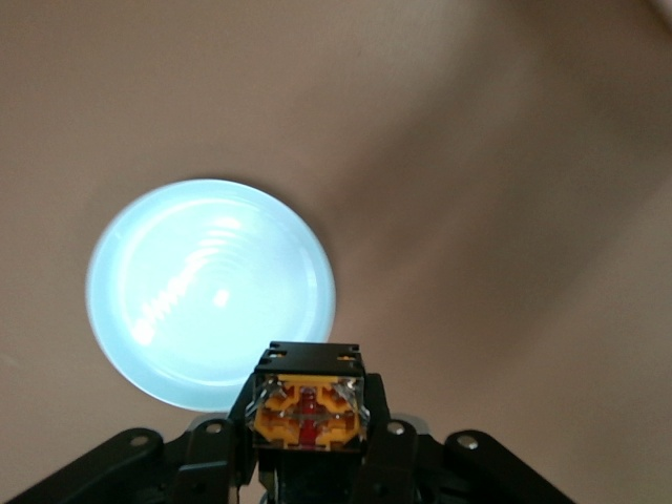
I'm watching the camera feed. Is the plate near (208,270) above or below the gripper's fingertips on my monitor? In the picture, the plate near (208,270) is above the gripper's fingertips.
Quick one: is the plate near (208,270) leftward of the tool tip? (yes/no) yes
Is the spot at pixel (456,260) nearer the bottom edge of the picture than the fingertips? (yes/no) No.
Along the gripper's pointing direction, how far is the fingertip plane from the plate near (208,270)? The plate near (208,270): 16.3 centimeters.
